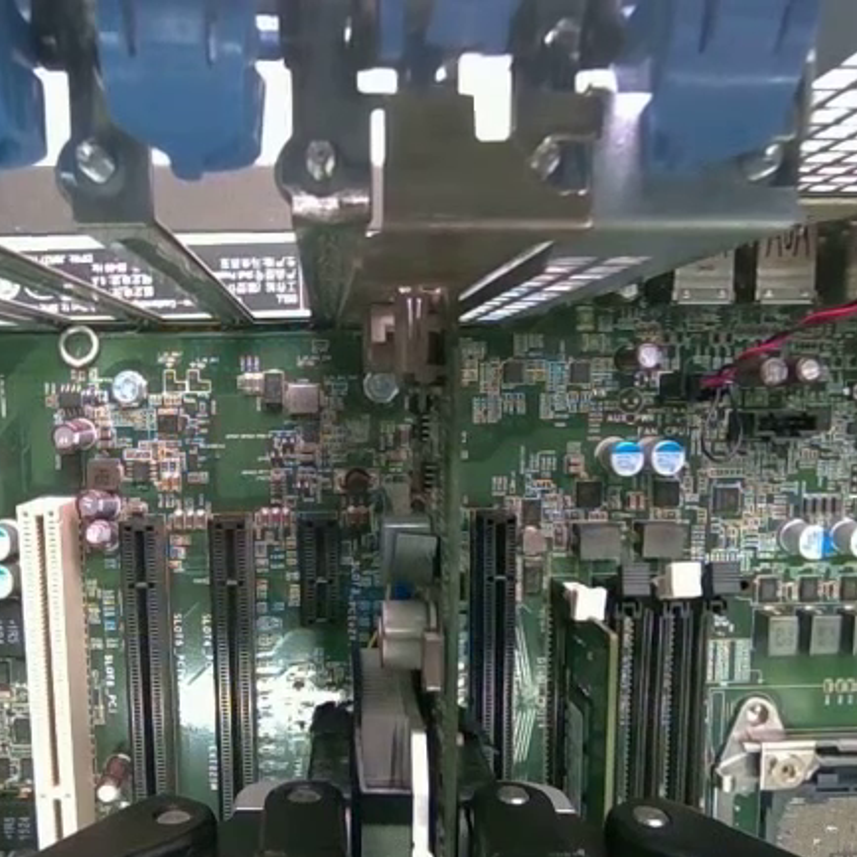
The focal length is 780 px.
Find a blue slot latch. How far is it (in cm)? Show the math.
Pixel: (182, 81)
Edges: (105, 89), (261, 89)
Apparent size = 261 - 105 = 156 px
Physical size ~ 1.2 cm
Depth = focal length * physical size / apparent size = 780 * 1.2 / 156 = 6.0 cm
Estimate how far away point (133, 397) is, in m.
0.180
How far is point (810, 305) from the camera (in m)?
0.172
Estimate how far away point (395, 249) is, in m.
0.081
